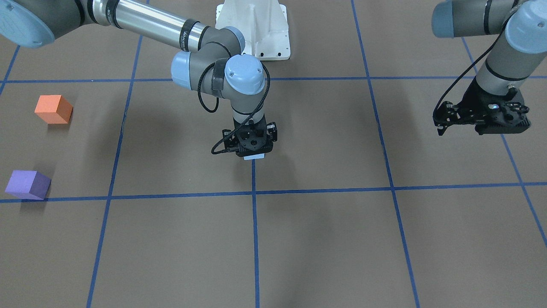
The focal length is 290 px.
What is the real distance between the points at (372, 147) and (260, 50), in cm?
50.2
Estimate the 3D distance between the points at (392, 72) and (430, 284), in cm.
68.6
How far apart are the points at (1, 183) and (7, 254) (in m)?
0.20
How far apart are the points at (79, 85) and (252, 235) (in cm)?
74.5
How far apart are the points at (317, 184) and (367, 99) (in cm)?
35.9
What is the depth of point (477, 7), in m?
0.56
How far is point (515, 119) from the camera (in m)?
0.53
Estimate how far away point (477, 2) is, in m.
0.56
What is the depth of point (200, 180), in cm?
84.2
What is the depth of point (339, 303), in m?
0.73
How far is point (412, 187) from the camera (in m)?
0.86
